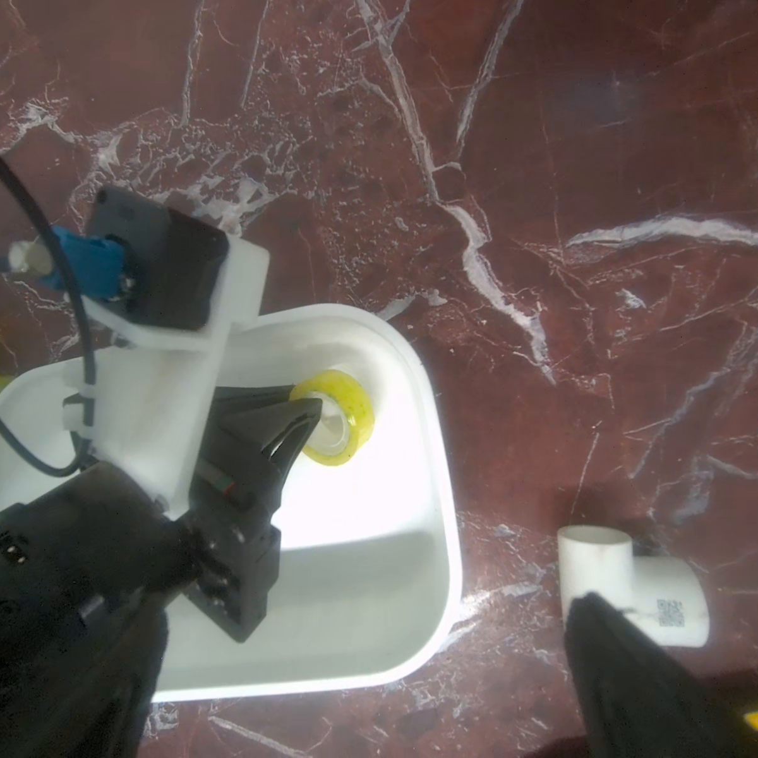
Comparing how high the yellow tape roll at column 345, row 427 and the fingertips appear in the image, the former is higher.
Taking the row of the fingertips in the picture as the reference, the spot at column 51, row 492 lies above it.
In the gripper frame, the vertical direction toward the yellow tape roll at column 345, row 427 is down.
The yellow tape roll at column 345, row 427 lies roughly 14.6 cm from the fingertips.
